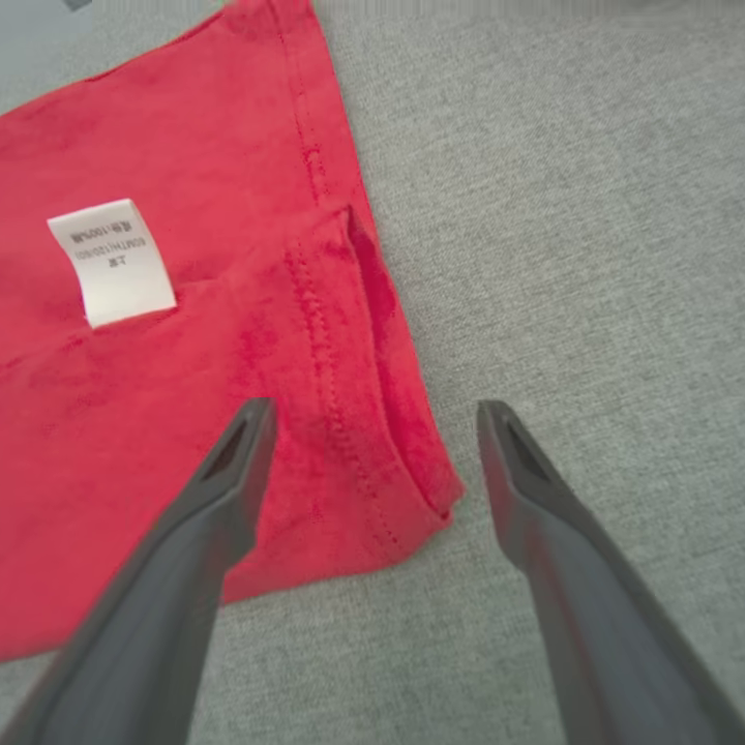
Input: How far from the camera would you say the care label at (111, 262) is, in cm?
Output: 14.6 cm from the camera.
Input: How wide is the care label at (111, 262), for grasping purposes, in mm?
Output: roughly 25 mm
